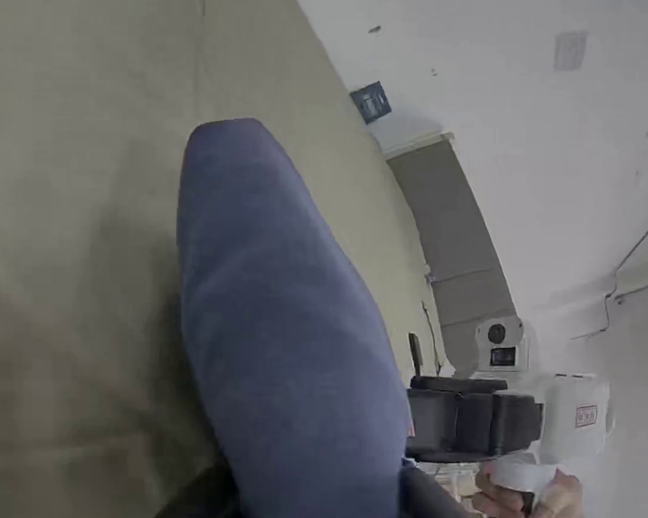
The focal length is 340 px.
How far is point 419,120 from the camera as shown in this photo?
1401 millimetres

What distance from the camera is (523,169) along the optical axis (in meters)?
1.74

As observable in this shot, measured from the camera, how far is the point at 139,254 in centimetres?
11.7

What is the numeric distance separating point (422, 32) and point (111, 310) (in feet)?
4.28

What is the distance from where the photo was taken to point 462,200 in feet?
4.12

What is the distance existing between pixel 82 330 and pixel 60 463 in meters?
0.04

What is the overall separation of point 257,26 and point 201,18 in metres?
0.16

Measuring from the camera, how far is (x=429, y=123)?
1428 millimetres

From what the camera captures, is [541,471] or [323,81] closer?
[541,471]

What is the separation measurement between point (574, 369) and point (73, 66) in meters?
5.47

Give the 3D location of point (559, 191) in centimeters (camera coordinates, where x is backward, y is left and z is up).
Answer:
(-193.7, -157.8, 50.3)

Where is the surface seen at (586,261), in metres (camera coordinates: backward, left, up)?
(-3.080, -2.925, 0.073)

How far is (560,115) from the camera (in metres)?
1.36

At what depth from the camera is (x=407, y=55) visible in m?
1.11

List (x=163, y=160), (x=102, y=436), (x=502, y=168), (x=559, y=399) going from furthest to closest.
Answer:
(x=502, y=168), (x=559, y=399), (x=163, y=160), (x=102, y=436)

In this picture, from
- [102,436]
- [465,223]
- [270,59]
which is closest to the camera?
[102,436]

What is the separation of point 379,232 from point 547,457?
0.52 metres

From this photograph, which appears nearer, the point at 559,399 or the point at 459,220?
the point at 559,399

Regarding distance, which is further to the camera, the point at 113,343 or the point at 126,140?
the point at 126,140

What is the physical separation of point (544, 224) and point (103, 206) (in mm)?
2851

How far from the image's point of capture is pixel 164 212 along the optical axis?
0.14 meters

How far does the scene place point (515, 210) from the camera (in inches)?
83.21

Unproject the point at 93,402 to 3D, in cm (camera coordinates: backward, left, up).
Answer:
(-7.9, 6.9, -4.1)
